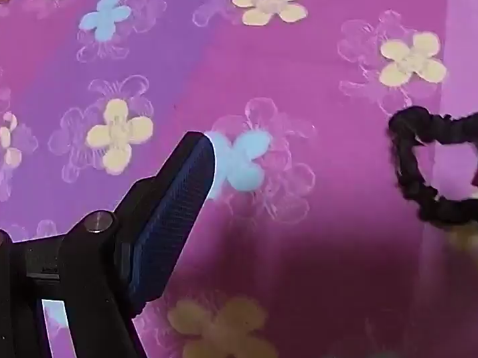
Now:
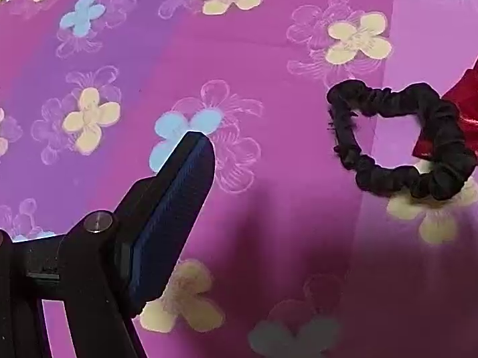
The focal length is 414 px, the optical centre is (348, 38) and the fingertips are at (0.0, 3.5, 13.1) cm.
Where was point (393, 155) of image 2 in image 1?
[453, 185]
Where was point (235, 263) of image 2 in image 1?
[288, 297]
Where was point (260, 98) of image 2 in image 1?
[312, 120]
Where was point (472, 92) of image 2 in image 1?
out of view
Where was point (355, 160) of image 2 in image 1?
[420, 192]
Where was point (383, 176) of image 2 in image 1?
[450, 209]
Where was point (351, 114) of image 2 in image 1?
[415, 143]
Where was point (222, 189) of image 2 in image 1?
[272, 217]
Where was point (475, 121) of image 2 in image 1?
out of view
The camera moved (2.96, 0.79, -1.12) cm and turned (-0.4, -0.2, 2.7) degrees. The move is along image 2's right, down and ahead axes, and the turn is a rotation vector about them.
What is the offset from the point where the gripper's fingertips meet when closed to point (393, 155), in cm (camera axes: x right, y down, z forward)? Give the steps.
Match in image 1: (453, 185)
Lens distortion: too large to triangulate
Depth by eye ≈ 18.3 cm
Right of the camera ≈ 2.1 cm
Down from the camera ≈ 5.4 cm
Offset = (right, down, depth) − fingertips = (2.1, 5.4, 18.3) − (0.0, 3.5, 13.1) = (2.1, 1.9, 5.2) cm
Between the fingers? no
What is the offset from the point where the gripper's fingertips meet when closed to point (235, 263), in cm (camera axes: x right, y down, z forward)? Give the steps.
Match in image 1: (288, 297)
Lens distortion: too large to triangulate
Depth by eye ≈ 14.9 cm
Right of the camera ≈ -4.7 cm
Down from the camera ≈ 9.4 cm
Offset = (right, down, depth) − fingertips = (-4.7, 9.4, 14.9) − (0.0, 3.5, 13.1) = (-4.7, 5.9, 1.8) cm
Between the fingers? no
